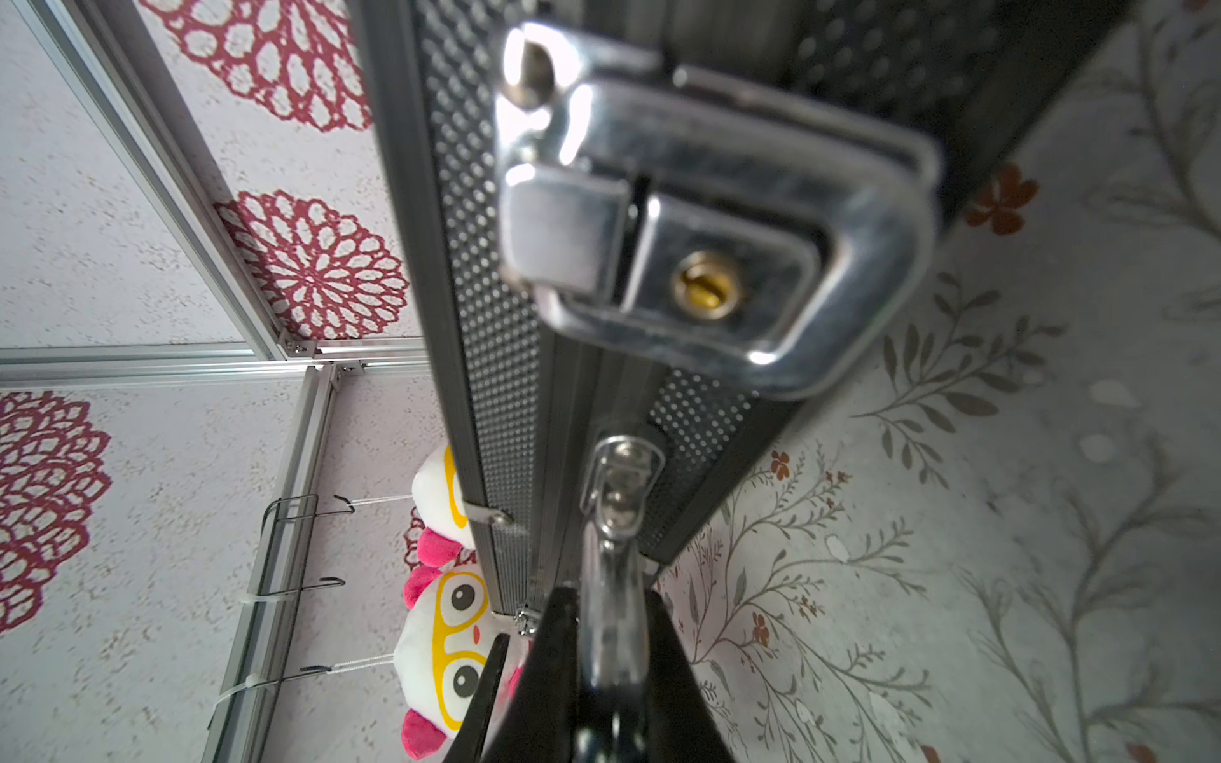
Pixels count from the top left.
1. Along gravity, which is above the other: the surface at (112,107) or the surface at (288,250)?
surface at (112,107)
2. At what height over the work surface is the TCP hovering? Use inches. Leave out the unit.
4.3
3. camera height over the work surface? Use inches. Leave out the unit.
5.1
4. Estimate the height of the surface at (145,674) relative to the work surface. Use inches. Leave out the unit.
17.8
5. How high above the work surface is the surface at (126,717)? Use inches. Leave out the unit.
18.0
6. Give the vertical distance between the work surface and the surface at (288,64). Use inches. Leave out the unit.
11.4
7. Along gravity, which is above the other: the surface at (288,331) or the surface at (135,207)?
surface at (135,207)
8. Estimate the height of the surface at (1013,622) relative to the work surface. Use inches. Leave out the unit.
0.0
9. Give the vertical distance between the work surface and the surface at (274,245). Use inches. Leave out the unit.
14.4
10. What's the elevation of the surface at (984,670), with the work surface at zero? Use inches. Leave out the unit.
0.0
